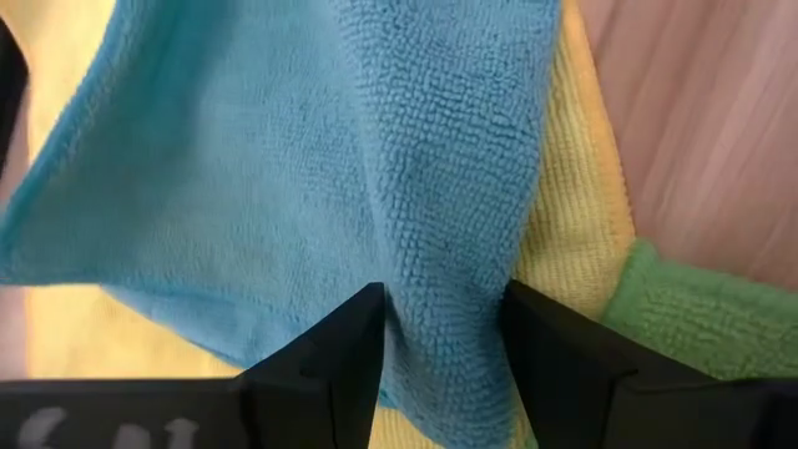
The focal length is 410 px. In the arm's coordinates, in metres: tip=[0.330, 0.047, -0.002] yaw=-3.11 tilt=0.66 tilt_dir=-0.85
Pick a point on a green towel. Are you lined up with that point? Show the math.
Green towel: pixel (711, 318)
Going straight down, the gripper lands at: (440, 299)
Error right in the image ≈ 0.061 m
Error up in the image ≈ -0.004 m
Image right, in the arm's axes = (cos(yaw), sin(yaw)) = (cos(-3.11), sin(-3.11)) = (-1.000, -0.032)
Image up, in the arm's axes = (-sin(yaw), cos(yaw)) = (0.032, -1.000)
Move = error right * image right + error up * image up = 0.061 * (-1.000, -0.032) + (-0.004) * (0.032, -1.000) = (-0.061, 0.002) m
Goal = tip + move = (0.330, 0.047) + (-0.061, 0.002) = (0.269, 0.049) m
Distance to move = sqrt((-0.061)^2 + 0.002^2) = 0.061 m
Lined up (within 0.02 m)? 0.061 >= 0.02, so no
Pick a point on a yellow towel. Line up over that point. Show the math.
Yellow towel: pixel (92, 341)
Going straight down, the gripper lands at: (440, 299)
Error right in the image ≈ -0.191 m
Error up in the image ≈ -0.023 m
Image right, in the arm's axes = (cos(yaw), sin(yaw)) = (cos(-3.11), sin(-3.11)) = (-1.000, -0.032)
Image up, in the arm's axes = (-sin(yaw), cos(yaw)) = (0.032, -1.000)
Move = error right * image right + error up * image up = -0.191 * (-1.000, -0.032) + (-0.023) * (0.032, -1.000) = (0.190, 0.029) m
Goal = tip + move = (0.330, 0.047) + (0.190, 0.029) = (0.520, 0.076) m
Distance to move = sqrt(0.190^2 + 0.029^2) = 0.192 m
Already lined up (within 0.02 m)? 0.192 >= 0.02, so no
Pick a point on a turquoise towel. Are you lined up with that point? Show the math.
Turquoise towel: pixel (287, 161)
Going straight down, the gripper lands at: (440, 299)
Error right in the image ≈ -0.055 m
Error up in the image ≈ 0.046 m
Image right, in the arm's axes = (cos(yaw), sin(yaw)) = (cos(-3.11), sin(-3.11)) = (-1.000, -0.032)
Image up, in the arm's axes = (-sin(yaw), cos(yaw)) = (0.032, -1.000)
Move = error right * image right + error up * image up = -0.055 * (-1.000, -0.032) + 0.046 * (0.032, -1.000) = (0.056, -0.044) m
Goal = tip + move = (0.330, 0.047) + (0.056, -0.044) = (0.386, 0.003) m
Distance to move = sqrt(0.056^2 + (-0.044)^2) = 0.071 m
Lined up (within 0.02 m)? 0.071 >= 0.02, so no
